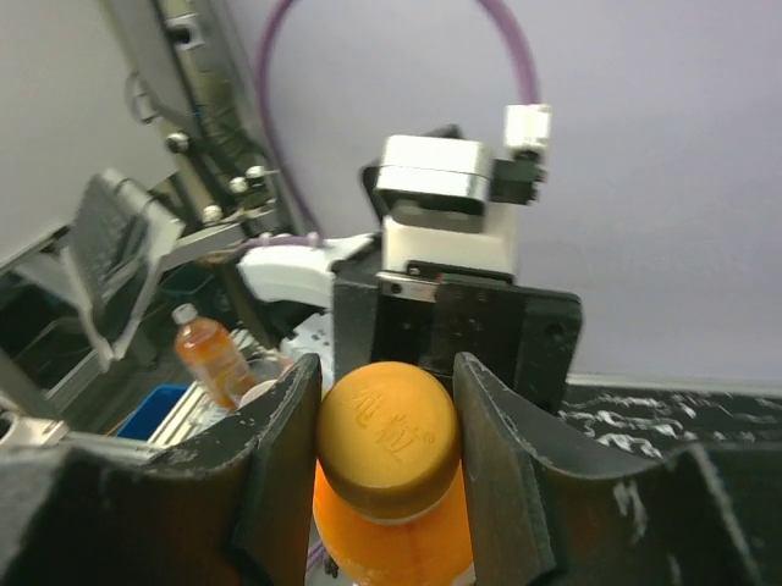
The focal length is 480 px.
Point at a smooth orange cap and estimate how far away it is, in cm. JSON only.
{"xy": [386, 420], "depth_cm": 12.3}
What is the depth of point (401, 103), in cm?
62.2
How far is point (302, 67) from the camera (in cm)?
62.7
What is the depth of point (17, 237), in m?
1.829
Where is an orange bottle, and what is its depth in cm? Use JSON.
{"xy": [204, 347], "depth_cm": 78.9}
